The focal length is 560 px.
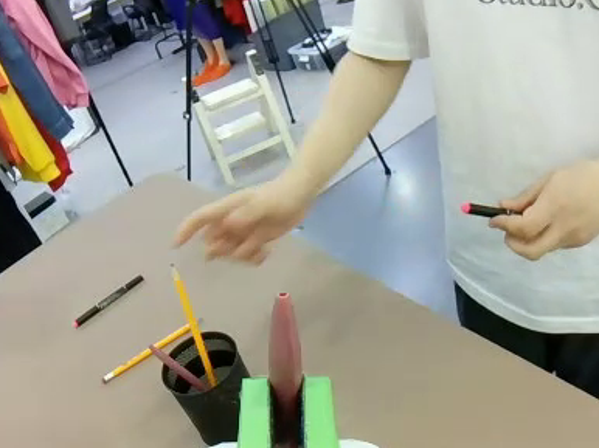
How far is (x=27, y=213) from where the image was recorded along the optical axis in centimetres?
320.5

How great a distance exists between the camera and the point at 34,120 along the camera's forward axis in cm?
194.5

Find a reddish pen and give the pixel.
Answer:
(283, 334)

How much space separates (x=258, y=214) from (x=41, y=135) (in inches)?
64.34

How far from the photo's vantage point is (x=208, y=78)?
15.679 feet

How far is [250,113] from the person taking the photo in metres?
3.38

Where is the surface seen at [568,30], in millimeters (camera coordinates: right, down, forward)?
(264, -194, 491)

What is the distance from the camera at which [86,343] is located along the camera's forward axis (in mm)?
778

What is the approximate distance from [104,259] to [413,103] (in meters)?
2.66

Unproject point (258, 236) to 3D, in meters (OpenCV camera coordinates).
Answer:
(-0.047, 0.014, 0.644)

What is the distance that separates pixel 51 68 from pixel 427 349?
1.93 meters

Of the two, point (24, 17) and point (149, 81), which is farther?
point (149, 81)

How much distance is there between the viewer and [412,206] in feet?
8.02

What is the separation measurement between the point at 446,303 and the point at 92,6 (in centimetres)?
564.2

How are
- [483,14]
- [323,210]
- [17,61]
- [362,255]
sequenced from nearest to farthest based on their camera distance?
[483,14] → [17,61] → [362,255] → [323,210]

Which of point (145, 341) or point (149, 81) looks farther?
point (149, 81)

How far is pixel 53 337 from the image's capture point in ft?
2.68

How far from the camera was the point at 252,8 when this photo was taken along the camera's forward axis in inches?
162.21
